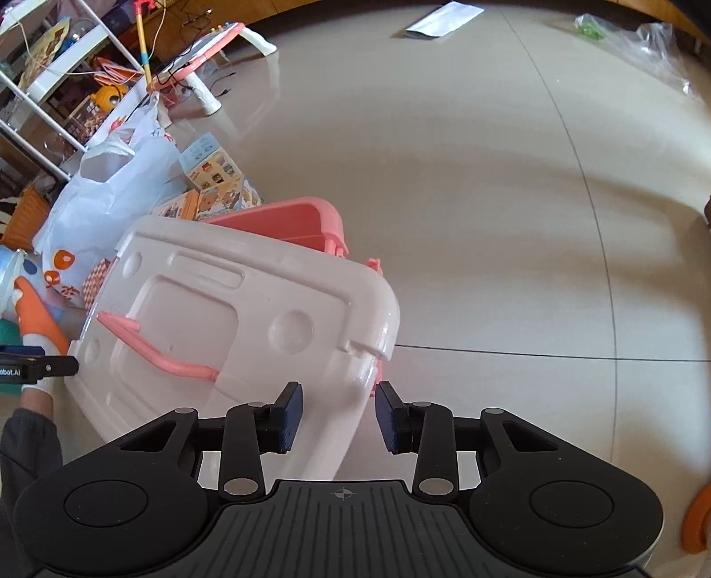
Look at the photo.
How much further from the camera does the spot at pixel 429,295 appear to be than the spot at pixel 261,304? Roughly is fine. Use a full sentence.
The additional distance from the camera to the spot at pixel 429,295, beyond the spot at pixel 261,304, is 0.18 m.
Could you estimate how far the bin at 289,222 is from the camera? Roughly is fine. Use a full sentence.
By my estimate, the bin at 289,222 is 0.26 m from the camera.
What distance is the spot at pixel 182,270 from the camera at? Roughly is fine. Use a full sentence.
Looking through the camera, the spot at pixel 182,270 is about 0.19 m away.
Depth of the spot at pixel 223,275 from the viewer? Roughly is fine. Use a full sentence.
The spot at pixel 223,275 has a depth from the camera of 0.18 m.
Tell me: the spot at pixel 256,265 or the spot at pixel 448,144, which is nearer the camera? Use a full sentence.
Of the spot at pixel 256,265 and the spot at pixel 448,144, the one in front from the camera's view is the spot at pixel 256,265.
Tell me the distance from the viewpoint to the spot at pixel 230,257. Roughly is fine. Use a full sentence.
The z-distance from the camera to the spot at pixel 230,257 is 0.18 m.
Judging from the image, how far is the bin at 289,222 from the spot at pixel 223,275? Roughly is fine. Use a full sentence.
The distance of the bin at 289,222 from the spot at pixel 223,275 is about 0.09 m.
